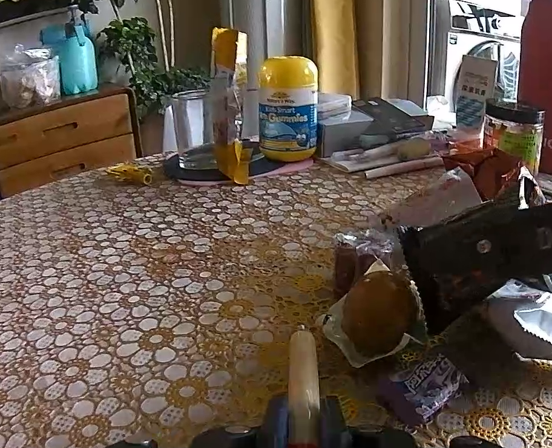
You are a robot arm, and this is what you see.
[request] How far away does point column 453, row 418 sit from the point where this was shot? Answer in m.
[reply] 0.163 m
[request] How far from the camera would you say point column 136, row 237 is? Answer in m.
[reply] 0.337 m
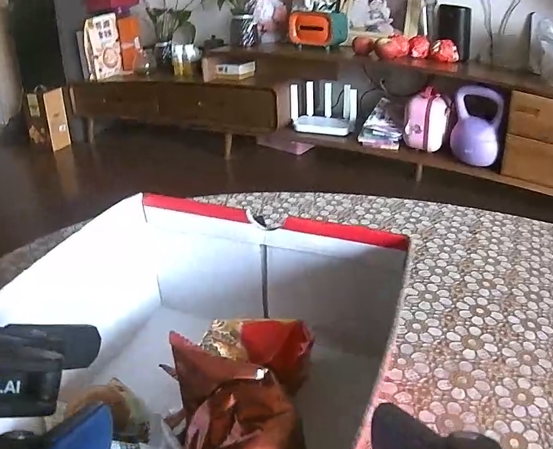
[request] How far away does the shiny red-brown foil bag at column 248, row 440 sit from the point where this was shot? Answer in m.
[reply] 0.179 m
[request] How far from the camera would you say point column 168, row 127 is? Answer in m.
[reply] 2.441 m
